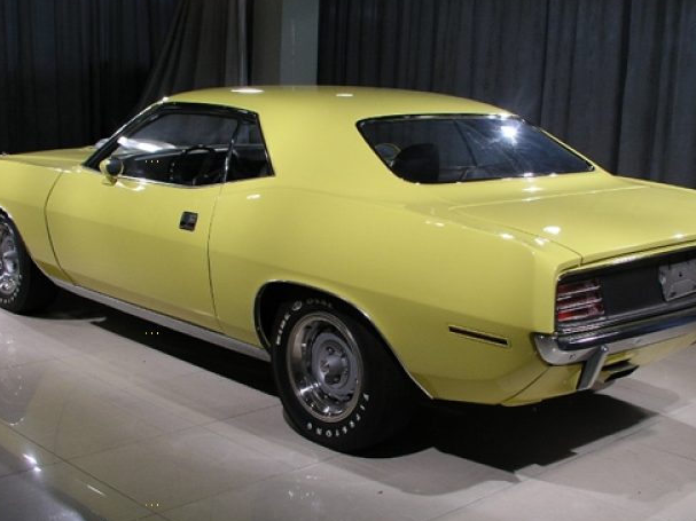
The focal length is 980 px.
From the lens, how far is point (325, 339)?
363 centimetres

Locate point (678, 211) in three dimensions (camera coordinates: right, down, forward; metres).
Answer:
(1.22, -0.18, 3.58)

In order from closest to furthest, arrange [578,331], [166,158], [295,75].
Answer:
[578,331] < [166,158] < [295,75]

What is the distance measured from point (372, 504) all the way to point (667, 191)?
1.83 meters

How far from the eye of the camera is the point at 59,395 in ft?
13.6

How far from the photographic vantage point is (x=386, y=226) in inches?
130

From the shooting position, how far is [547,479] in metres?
3.41

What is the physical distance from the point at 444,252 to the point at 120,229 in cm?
179

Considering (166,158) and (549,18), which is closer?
(166,158)

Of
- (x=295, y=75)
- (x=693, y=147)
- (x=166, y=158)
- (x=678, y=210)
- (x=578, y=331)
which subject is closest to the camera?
(x=578, y=331)

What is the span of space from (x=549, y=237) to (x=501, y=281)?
225mm

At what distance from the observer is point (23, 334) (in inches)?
199

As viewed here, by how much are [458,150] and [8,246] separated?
106 inches

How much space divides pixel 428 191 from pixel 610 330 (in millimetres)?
876

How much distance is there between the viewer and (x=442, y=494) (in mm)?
3280

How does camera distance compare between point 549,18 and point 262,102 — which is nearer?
point 262,102

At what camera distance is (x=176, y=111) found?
177 inches

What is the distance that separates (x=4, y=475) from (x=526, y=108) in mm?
7382

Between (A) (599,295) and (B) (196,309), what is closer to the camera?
(A) (599,295)

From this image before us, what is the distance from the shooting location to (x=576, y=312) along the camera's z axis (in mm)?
2989

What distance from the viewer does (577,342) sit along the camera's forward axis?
293cm

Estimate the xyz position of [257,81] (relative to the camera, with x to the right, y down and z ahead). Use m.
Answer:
(-0.99, -1.95, 10.73)

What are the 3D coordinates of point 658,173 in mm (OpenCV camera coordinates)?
(2755, -773, 8588)
